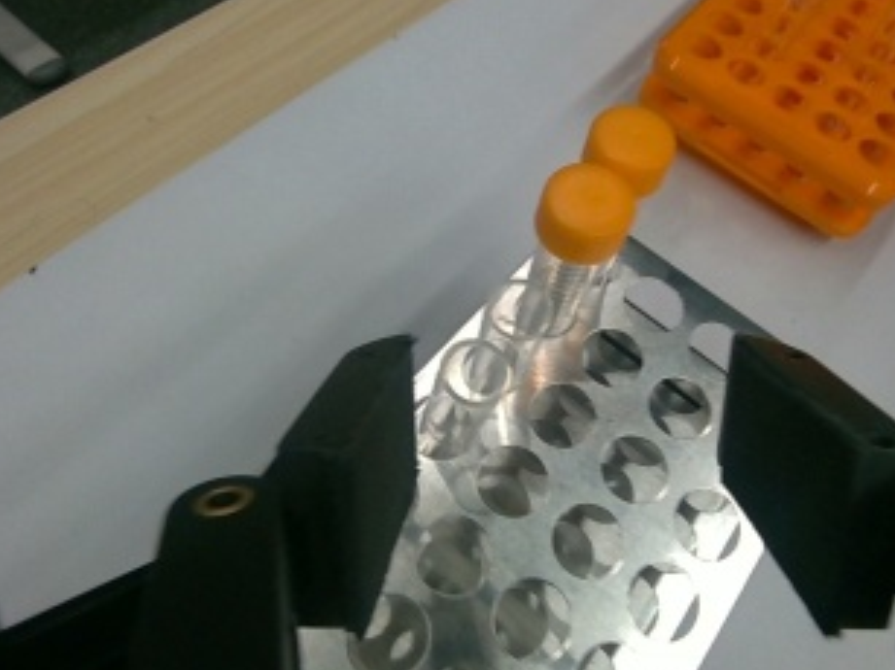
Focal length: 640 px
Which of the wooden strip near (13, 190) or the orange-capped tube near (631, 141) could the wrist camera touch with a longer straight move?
the wooden strip
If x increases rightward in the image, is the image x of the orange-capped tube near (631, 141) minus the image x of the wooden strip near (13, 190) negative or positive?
positive
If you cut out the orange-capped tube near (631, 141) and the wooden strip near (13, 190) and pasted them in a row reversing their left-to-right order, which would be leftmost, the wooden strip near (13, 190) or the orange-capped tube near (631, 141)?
the orange-capped tube
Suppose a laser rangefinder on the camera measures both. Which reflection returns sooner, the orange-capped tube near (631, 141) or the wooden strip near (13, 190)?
the orange-capped tube
